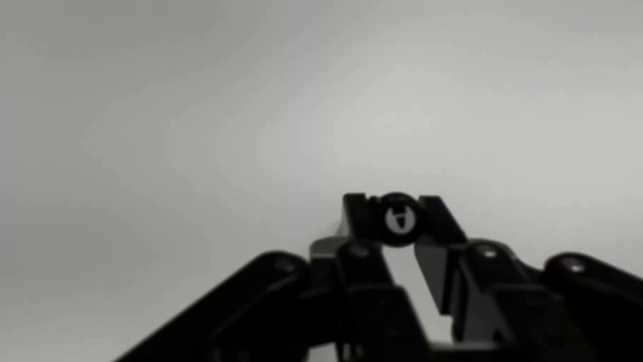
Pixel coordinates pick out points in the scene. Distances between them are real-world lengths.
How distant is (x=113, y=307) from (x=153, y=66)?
14.0cm

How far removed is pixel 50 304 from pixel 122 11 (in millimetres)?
178

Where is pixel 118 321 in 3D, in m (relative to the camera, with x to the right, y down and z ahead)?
(-0.094, 0.065, 0.236)

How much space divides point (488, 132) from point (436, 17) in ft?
0.307

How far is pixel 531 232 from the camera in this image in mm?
299

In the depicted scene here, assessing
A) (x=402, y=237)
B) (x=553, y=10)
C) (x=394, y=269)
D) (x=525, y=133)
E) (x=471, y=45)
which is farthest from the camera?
(x=553, y=10)

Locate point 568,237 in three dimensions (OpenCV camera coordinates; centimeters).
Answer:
(14.1, 3.2, 30.2)

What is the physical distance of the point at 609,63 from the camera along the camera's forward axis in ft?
1.214

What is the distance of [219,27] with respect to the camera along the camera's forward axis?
1.053 ft

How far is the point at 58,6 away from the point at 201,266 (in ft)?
0.604

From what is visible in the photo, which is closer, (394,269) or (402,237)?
(402,237)

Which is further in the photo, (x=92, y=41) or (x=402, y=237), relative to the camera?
(x=92, y=41)

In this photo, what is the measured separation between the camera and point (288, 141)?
29.5 cm

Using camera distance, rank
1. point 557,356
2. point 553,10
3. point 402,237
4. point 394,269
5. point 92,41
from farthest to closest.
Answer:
1. point 553,10
2. point 92,41
3. point 394,269
4. point 402,237
5. point 557,356

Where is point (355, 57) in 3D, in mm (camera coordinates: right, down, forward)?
(21, -79, 331)

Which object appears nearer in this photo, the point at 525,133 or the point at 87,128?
the point at 87,128

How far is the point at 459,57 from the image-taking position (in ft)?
1.139

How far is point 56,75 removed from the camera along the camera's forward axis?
0.933 feet

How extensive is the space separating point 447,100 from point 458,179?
0.181ft

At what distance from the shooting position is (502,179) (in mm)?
311

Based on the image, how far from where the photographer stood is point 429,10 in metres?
0.361

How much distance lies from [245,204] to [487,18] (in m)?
0.224

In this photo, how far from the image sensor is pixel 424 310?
268 millimetres
